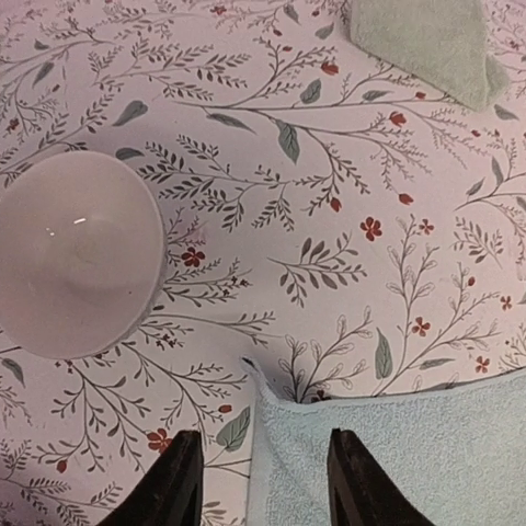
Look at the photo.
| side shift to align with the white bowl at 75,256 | Left 13 centimetres |
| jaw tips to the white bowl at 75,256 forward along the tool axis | 15 centimetres |
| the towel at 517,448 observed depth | 23 centimetres |
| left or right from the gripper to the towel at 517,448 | Right |
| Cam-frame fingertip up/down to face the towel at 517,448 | Down |
